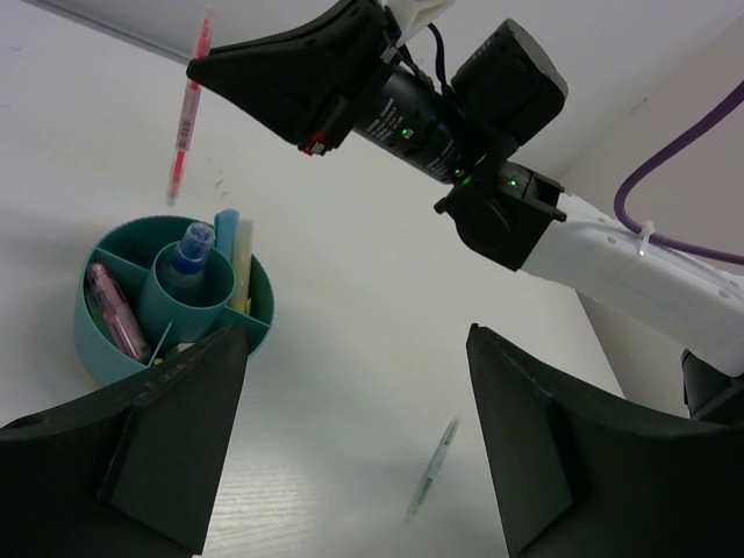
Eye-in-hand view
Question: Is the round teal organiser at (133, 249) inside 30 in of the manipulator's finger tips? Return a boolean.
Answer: True

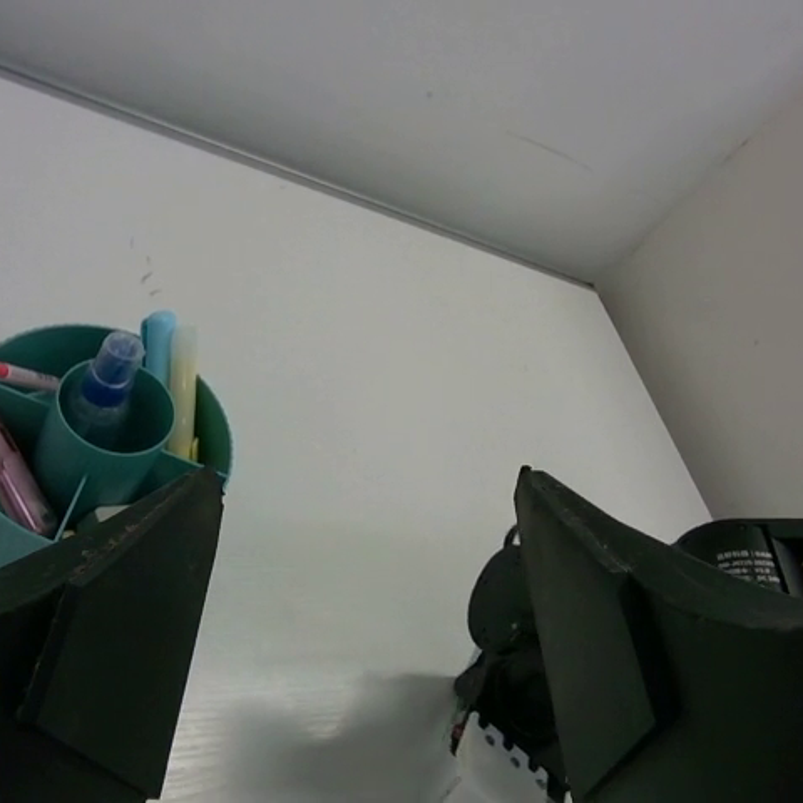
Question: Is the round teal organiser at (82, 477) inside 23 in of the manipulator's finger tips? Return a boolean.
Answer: True

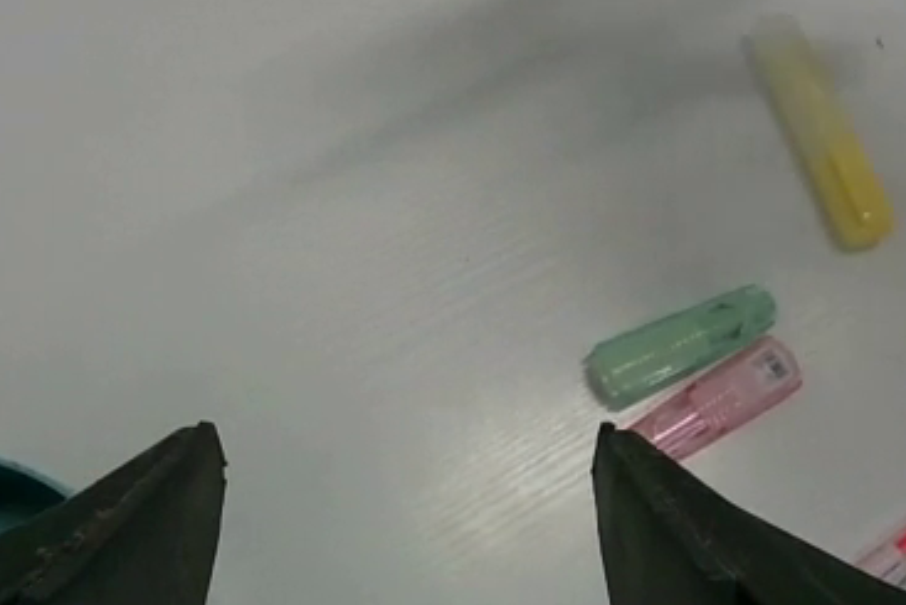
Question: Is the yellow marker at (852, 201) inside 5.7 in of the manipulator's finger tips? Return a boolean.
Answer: False

